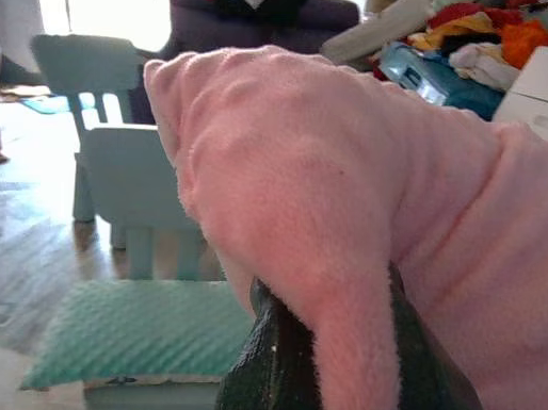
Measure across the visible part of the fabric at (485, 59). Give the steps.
True span ≈ 10.4 cm
Endpoints: (477, 81), (491, 43)
Apparent span = sqrt((491 - 477)^2 + (81 - 43)^2) = 40 px
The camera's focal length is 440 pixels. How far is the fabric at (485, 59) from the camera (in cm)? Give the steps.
Depth = focal length * true span / apparent span = 440 * 10.4 / 40 = 114.4 cm
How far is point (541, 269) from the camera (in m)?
0.101
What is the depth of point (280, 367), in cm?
5.9
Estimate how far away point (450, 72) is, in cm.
118.5
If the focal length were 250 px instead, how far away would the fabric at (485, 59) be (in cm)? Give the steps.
Depth = focal length * true span / apparent span = 250 * 10.4 / 40 = 65.0 cm
